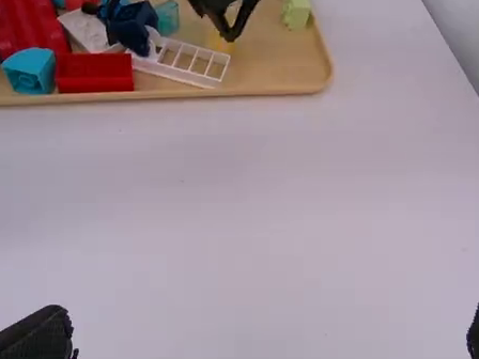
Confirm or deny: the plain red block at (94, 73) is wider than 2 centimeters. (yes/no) yes
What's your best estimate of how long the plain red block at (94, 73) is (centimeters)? ~6.5 centimeters
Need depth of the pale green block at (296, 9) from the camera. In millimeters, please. ~462 millimeters
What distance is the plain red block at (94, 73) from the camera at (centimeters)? ~36.8 centimeters
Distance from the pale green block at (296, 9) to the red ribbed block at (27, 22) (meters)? ~0.268 meters
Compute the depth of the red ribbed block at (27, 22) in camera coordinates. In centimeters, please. ~38.1 centimeters
